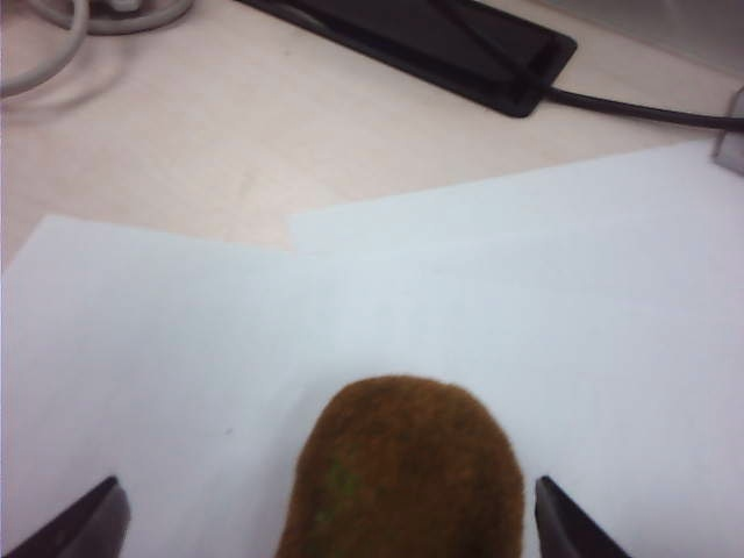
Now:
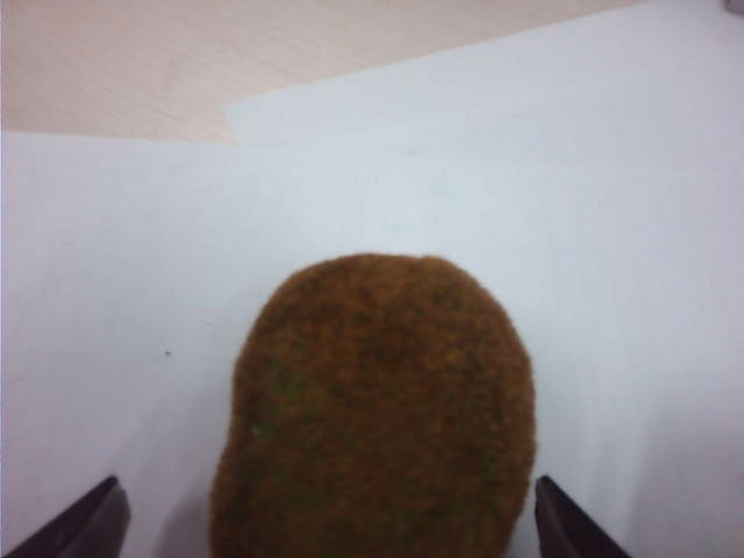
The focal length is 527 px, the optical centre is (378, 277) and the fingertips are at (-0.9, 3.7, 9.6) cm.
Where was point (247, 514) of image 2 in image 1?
out of view
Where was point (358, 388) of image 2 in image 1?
[398, 493]
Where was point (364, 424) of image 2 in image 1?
[400, 522]
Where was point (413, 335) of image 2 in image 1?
[439, 453]
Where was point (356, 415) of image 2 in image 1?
[395, 514]
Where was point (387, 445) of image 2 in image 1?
[416, 541]
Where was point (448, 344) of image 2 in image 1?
[464, 463]
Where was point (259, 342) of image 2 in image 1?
[323, 445]
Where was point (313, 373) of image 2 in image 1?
[365, 477]
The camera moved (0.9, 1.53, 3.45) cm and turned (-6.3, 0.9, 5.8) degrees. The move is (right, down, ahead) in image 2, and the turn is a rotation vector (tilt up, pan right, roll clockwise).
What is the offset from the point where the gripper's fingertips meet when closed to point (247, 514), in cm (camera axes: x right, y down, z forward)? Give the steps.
Match in image 1: out of view, so can't triangulate
Estimated depth ≈ 8.0 cm
Right of the camera = (x − centre x) × depth ÷ focal length = (247 − 378) × 8.0 ÷ 527 = -2.0 cm
Down from the camera = (y − centre y) × depth ÷ focal length = (514 − 277) × 8.0 ÷ 527 = 3.6 cm
From the fingertips = (right, down, depth) − fingertips = (-2.0, 3.6, 8.0) − (-0.9, 3.7, 9.6) = (-1.1, -0.1, -1.6) cm
Would the fingertips close on that exact spot? yes
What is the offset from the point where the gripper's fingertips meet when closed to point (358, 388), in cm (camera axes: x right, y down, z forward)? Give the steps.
Match in image 1: (398, 493)
Lens distortion: small
Without the rotation = (398, 493) rotated by (6.3, -0.9, -5.8) degrees = (407, 425)
Shift in x = 407 − 358 = 49 px
Pixels from centre = 407 − 378 = 29 px
Depth = (focal length × move right − pixels from centre × move ahead) ÷ shift = (527 × 0.9 − 29 × 3.45) ÷ 49 = (474.3 − 100.05) ÷ 49 = 374.25 ÷ 49 = 7.6 cm
Right of the camera = (x − centre x) × depth ÷ focal length = (358 − 378) × 7.6 ÷ 527 = -0.3 cm
Down from the camera = (y − centre y) × depth ÷ focal length = (388 − 277) × 7.6 ÷ 527 = 1.6 cm
From the fingertips = (right, down, depth) − fingertips = (-0.3, 1.6, 7.6) − (-0.9, 3.7, 9.6) = (0.6, -2.1, -2.0) cm
Would the fingertips close on that exact spot? no
